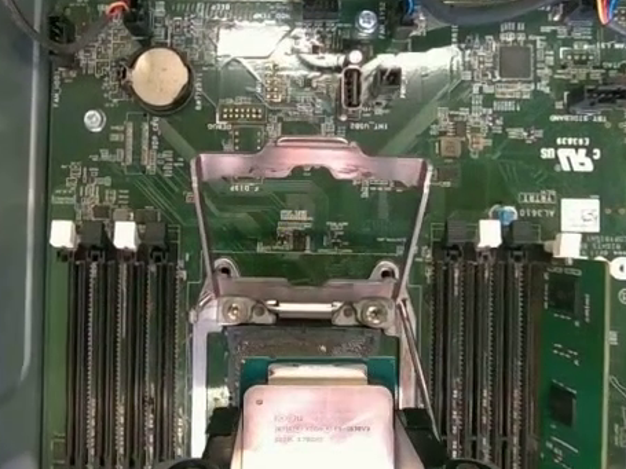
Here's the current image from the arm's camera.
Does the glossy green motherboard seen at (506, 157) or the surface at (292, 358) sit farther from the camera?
the glossy green motherboard seen at (506, 157)
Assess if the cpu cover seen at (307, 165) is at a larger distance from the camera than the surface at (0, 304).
yes
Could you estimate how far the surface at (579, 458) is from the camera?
0.165 m
